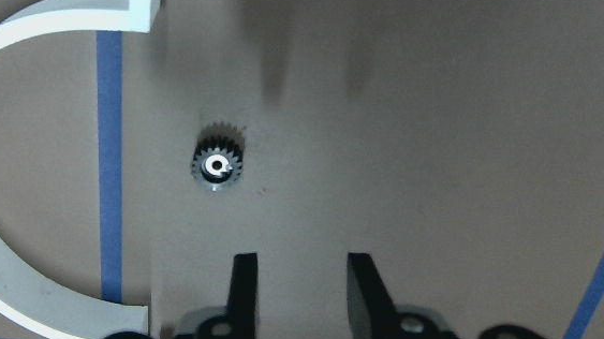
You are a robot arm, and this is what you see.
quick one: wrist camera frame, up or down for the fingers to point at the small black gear up
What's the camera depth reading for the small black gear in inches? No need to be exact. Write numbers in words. eight inches
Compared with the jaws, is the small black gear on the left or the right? left
